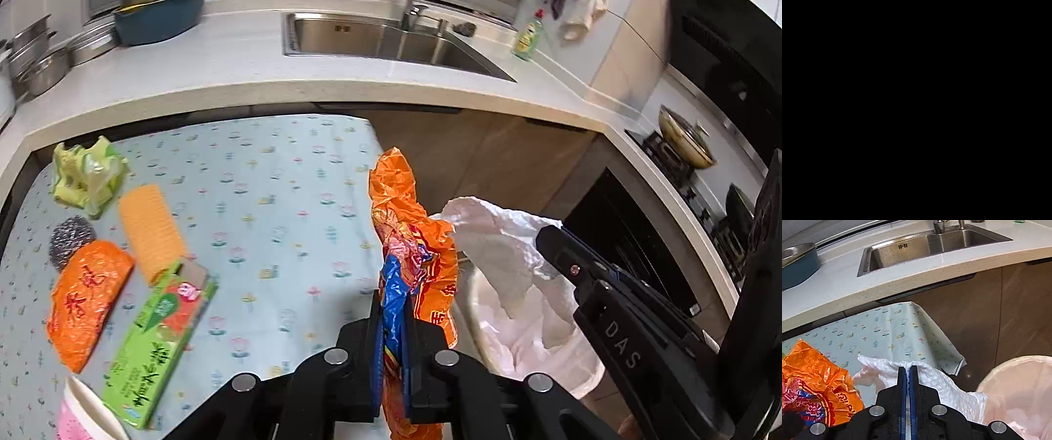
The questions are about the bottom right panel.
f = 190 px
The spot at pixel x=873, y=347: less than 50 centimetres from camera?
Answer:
yes
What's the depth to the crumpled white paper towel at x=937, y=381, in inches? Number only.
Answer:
5.3
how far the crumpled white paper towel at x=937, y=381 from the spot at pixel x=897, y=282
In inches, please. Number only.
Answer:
15.6
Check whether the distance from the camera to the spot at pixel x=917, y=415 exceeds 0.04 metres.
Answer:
yes
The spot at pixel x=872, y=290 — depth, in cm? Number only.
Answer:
48.9
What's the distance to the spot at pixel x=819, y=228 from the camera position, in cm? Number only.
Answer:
84.2
